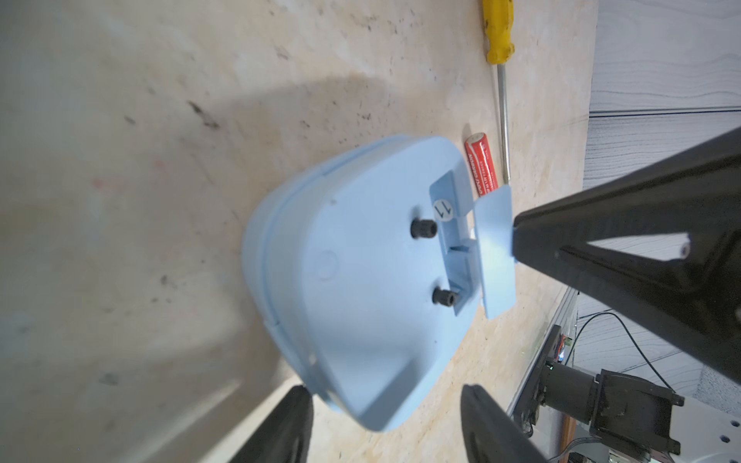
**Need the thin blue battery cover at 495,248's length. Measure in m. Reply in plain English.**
Estimated 0.047 m.

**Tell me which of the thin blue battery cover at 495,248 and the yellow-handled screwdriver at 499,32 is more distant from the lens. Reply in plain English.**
The yellow-handled screwdriver is further.

